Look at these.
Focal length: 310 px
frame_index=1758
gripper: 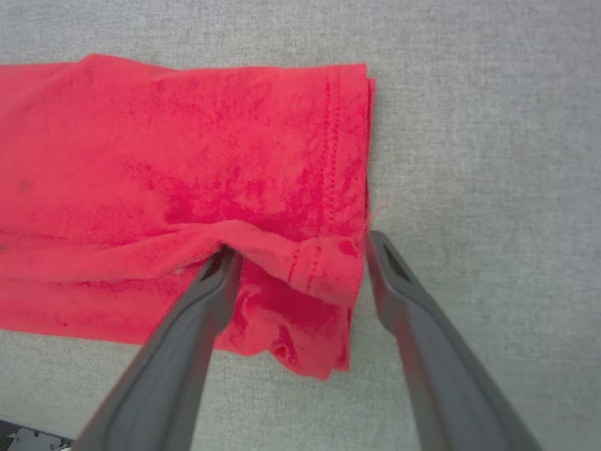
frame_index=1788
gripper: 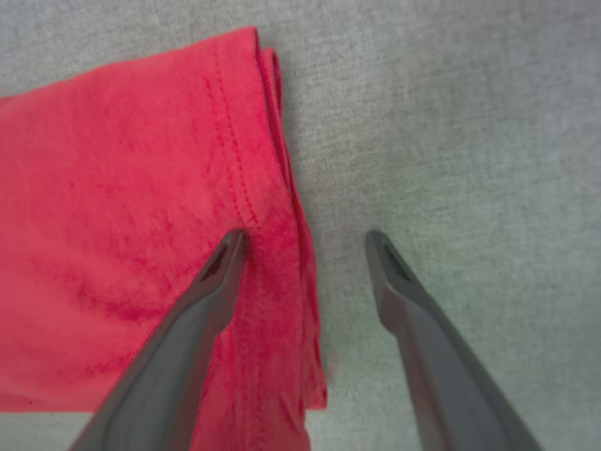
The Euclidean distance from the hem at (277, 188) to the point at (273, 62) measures 38 millimeters.
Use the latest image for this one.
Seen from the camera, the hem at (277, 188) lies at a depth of 97 millimeters.
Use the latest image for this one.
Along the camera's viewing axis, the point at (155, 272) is 113 millimeters out.
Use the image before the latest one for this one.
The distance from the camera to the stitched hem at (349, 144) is 132 millimeters.
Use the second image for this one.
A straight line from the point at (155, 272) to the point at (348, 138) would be 84 millimeters long.
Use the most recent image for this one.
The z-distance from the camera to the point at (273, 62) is 92 millimeters.
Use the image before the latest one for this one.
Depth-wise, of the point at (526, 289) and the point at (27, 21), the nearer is the point at (526, 289).
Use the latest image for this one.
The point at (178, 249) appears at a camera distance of 109 millimeters.
